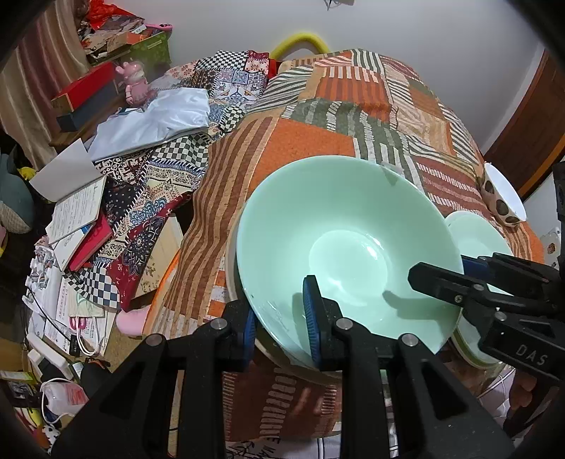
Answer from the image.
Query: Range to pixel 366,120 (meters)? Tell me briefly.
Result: The camera sees pixel 366,120 at a depth of 0.349 meters.
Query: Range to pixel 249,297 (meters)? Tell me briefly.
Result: The camera sees pixel 249,297 at a depth of 0.090 meters.
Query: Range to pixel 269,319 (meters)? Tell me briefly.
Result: The camera sees pixel 269,319 at a depth of 0.090 meters.
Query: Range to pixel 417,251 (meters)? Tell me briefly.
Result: The camera sees pixel 417,251 at a depth of 0.143 meters.
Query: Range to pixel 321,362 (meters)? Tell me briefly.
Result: The camera sees pixel 321,362 at a depth of 0.064 meters.
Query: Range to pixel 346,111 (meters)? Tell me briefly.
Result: The camera sees pixel 346,111 at a depth of 0.344 meters.
